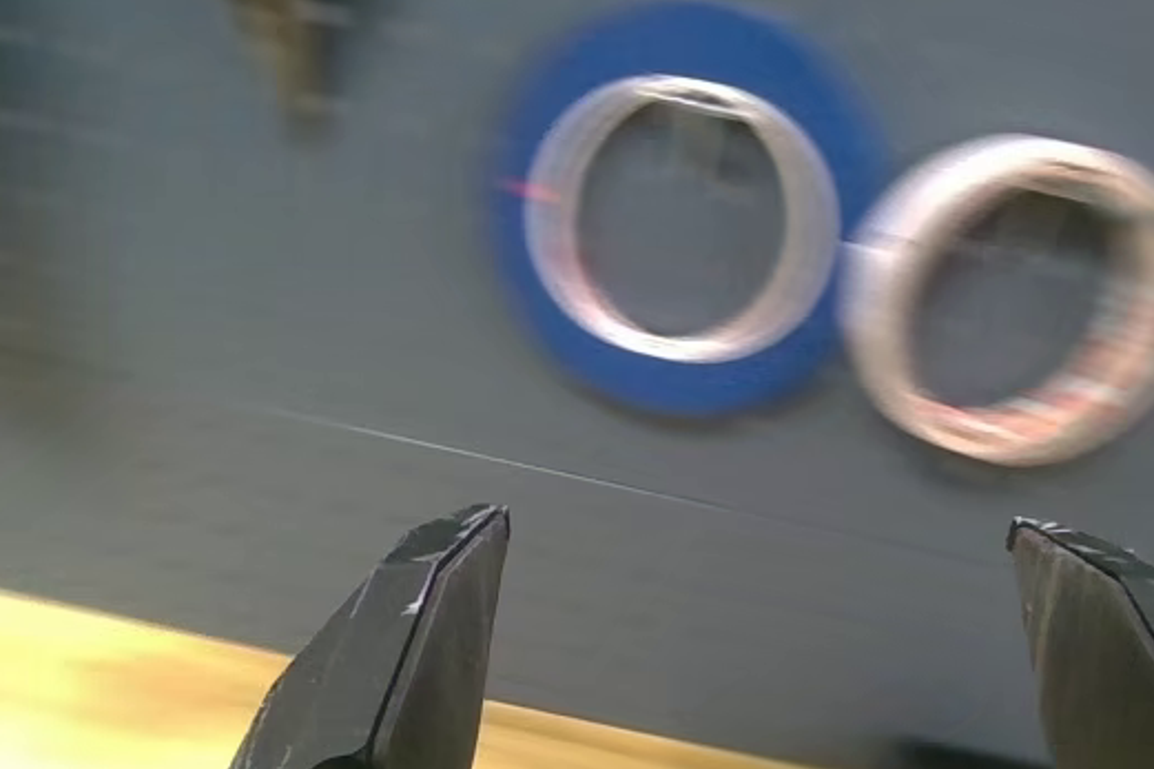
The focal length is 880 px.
Give your best guess for how wide the blue tape roll is. In inches, please. Answer: Approximately 3.3 in.
